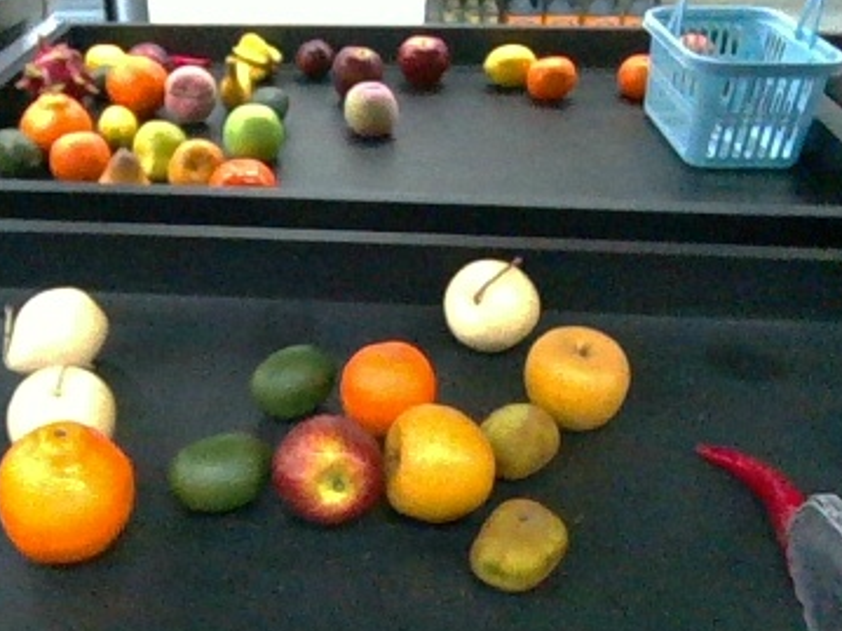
(1) Which sits in front relative to the camera, the lemon or the red apple?
Solution: red apple
(2) Work out how far the orange at (x=388, y=385) is from the small olive-coloured fruit at (x=517, y=435). Use cm. Digits only.
Solution: 10.7
(3) How much jaw opening does the red apple require (cm)? Digits only.
Solution: 7.9
(4) Please determine how far apart the red apple at (x=327, y=470) and the lemon at (x=507, y=66) are. Use cm. Digits only.
Solution: 115.5
